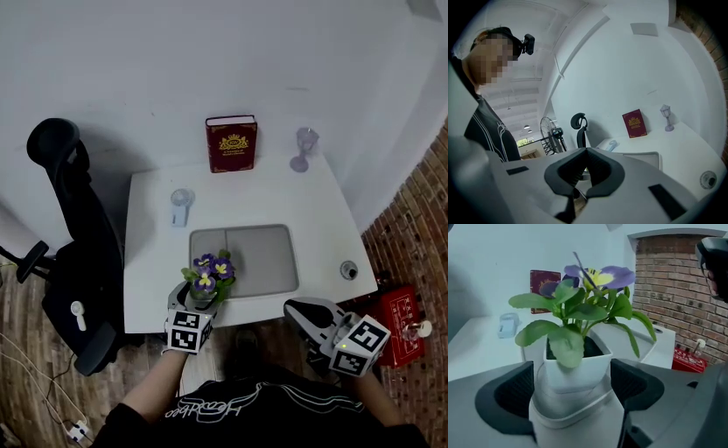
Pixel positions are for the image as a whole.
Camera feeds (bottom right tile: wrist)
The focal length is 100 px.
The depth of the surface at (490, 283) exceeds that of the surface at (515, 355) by 8.3 centimeters.
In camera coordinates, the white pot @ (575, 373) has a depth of 8.9 centimeters.
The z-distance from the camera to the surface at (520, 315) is 38.4 centimeters.
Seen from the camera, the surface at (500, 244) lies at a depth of 20.0 centimeters.
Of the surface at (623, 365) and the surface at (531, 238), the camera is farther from the surface at (531, 238).
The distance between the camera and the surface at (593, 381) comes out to 12.1 centimeters.
